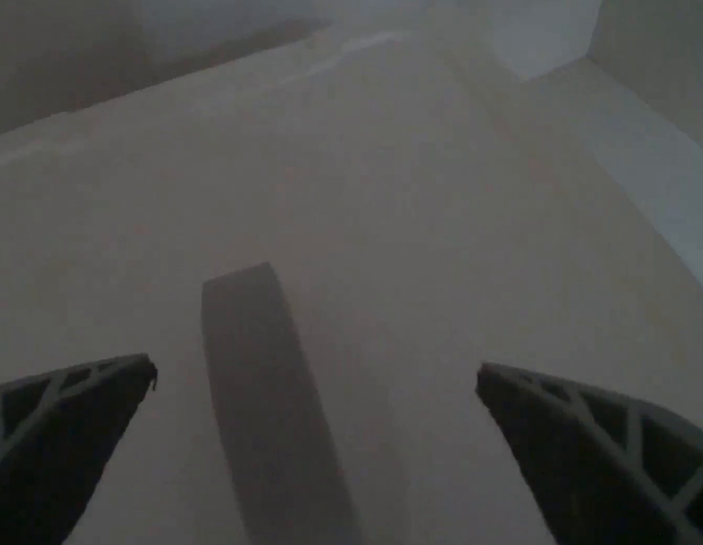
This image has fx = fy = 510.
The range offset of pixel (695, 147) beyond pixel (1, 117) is 18.5 cm.
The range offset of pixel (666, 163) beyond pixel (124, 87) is 14.7 cm.
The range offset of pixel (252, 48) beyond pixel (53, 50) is 7.5 cm.
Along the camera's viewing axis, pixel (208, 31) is 35.7 cm out.
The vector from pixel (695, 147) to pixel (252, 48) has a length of 46.6 cm.
